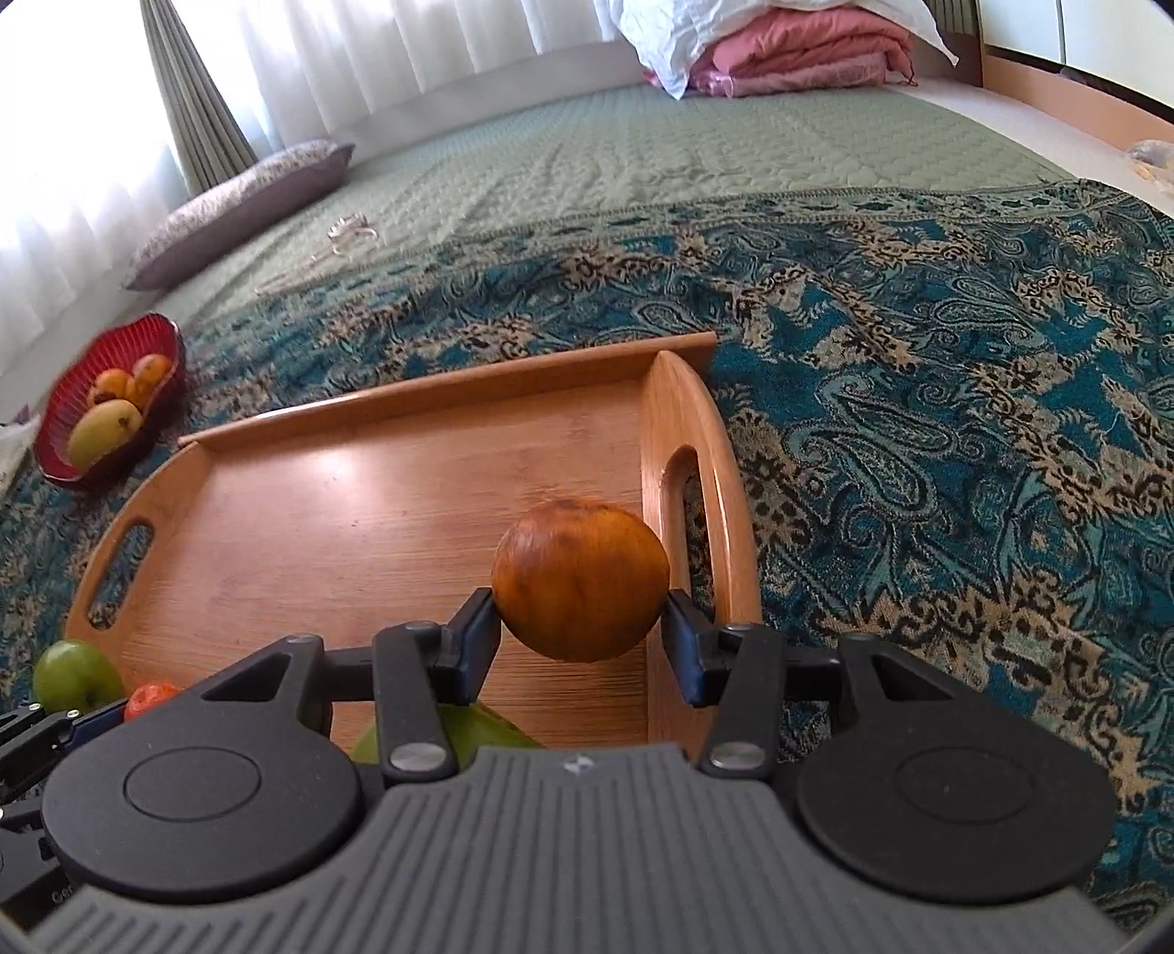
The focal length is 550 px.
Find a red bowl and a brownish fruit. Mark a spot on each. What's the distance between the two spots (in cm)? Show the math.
Red bowl: at (148, 336), depth: about 45.4 cm
Brownish fruit: at (580, 571), depth: about 12.0 cm
Difference in the image plane: about 50.8 cm
Depth difference = 45.4 - 12.0 = 33.4 cm
Total distance = sqrt(difference in the image plane^2 + depth difference^2) = sqrt(50.8^2 + 33.4^2) = 60.8 cm
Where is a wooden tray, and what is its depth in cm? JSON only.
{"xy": [344, 518], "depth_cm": 25.6}
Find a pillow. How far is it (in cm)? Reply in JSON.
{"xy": [287, 180], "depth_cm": 101.6}
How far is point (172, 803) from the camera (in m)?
0.039
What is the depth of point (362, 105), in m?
1.254
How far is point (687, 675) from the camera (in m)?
0.099
